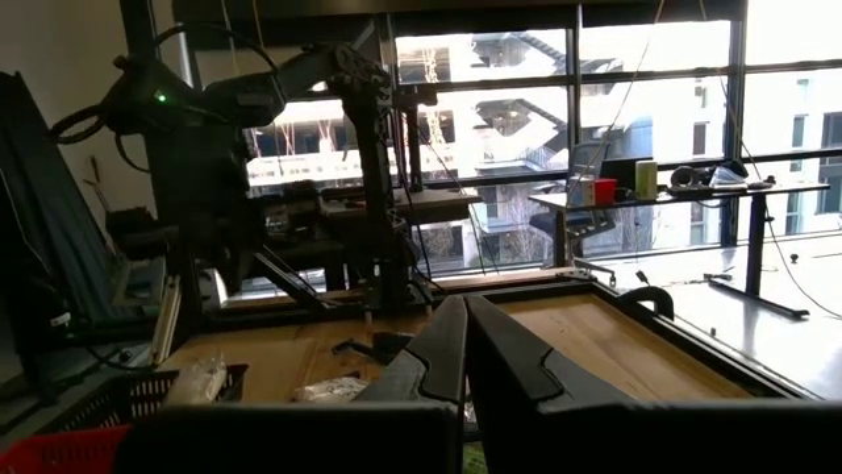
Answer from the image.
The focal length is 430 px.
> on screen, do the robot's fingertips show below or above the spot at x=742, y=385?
The robot's fingertips appear above the spot at x=742, y=385 in the shot.
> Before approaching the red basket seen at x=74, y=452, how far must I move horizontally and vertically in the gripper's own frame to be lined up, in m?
In the gripper frame, pointing the fingers straight at the red basket seen at x=74, y=452 calls for a shift of 0.313 metres left and 0.241 metres down.
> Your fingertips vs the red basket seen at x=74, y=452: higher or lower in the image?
The fingertips are higher in the image.
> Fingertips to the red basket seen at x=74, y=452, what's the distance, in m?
Straight-line range from the fingertips to the red basket: 0.433 metres.
